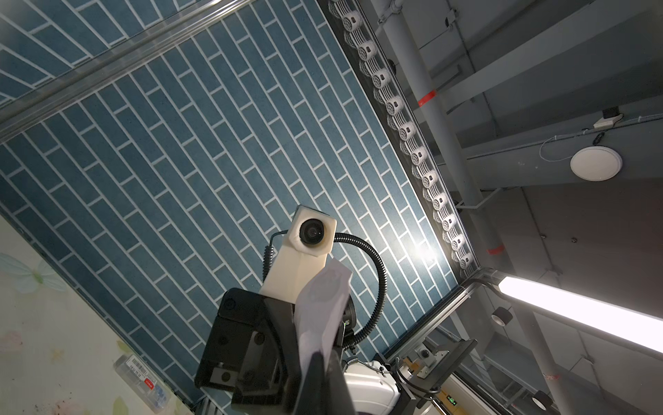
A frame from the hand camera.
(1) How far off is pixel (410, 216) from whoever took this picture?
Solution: Pixel (410, 216) sits about 74.1 cm away.
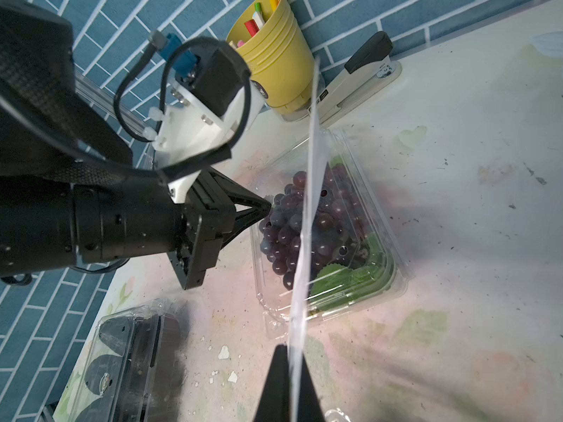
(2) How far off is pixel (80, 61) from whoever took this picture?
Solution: Pixel (80, 61) sits about 60.3 cm away.
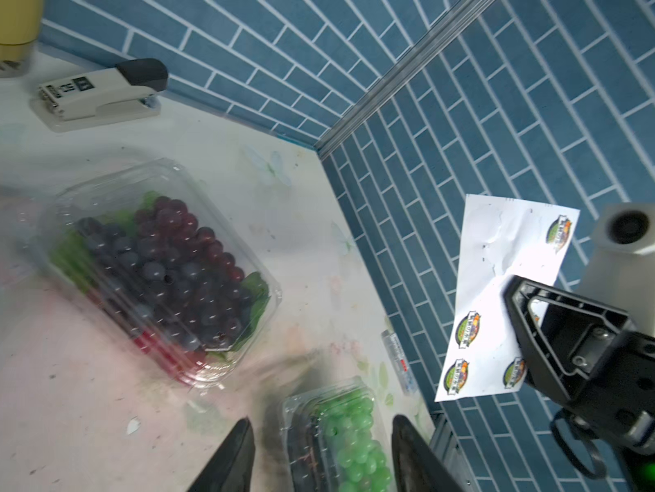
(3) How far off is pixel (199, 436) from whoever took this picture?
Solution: Pixel (199, 436) sits about 26.7 cm away.
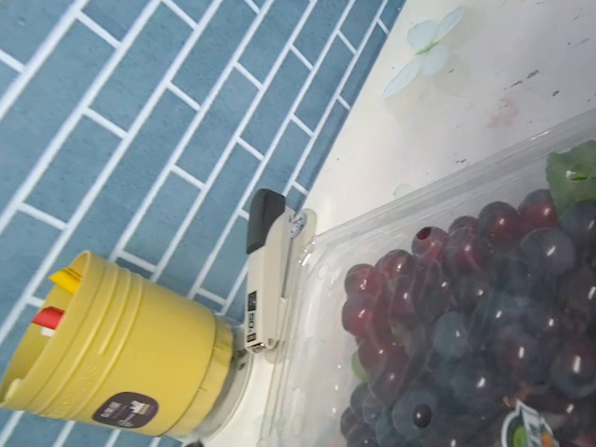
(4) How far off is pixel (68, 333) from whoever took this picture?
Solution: Pixel (68, 333) sits about 28.7 cm away.
